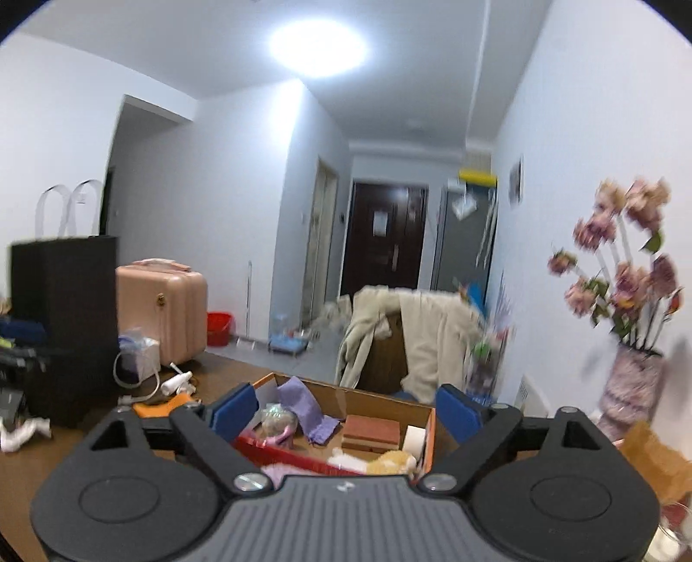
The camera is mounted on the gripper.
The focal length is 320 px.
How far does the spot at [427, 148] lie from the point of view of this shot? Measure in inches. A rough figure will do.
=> Close to 164 in.
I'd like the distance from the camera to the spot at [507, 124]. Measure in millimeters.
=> 2253 mm.
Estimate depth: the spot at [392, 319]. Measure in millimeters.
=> The camera is 1263 mm from the spot at [392, 319].
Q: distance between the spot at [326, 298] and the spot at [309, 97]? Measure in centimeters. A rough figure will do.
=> I get 272 cm.
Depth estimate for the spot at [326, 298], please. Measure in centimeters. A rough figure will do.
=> About 461 cm.
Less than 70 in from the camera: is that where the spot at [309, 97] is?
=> no
